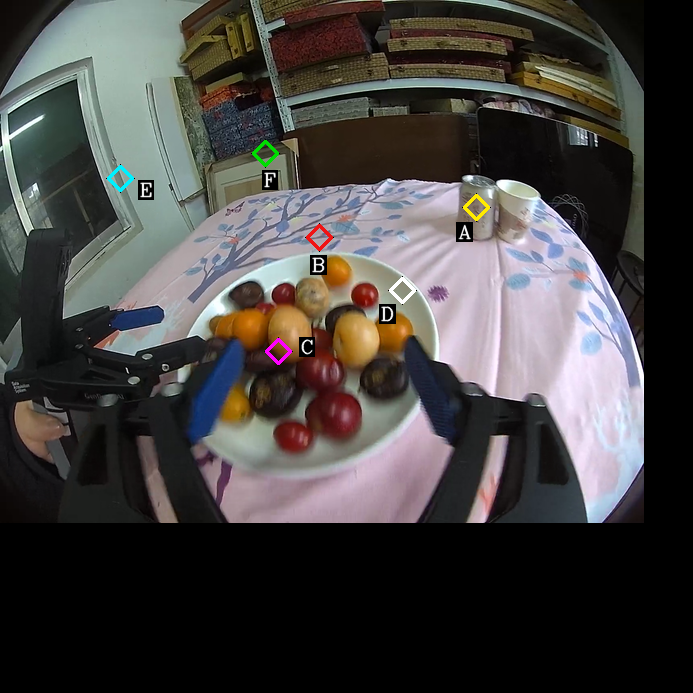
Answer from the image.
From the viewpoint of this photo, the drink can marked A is 30.4 centimetres away.
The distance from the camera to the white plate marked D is 24.7 centimetres.
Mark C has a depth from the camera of 18.7 centimetres.
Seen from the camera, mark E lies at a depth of 91.7 centimetres.
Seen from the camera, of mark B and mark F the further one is mark F.
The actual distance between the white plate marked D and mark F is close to 122.5 centimetres.
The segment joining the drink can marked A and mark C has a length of 32.6 centimetres.
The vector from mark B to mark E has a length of 126.1 centimetres.
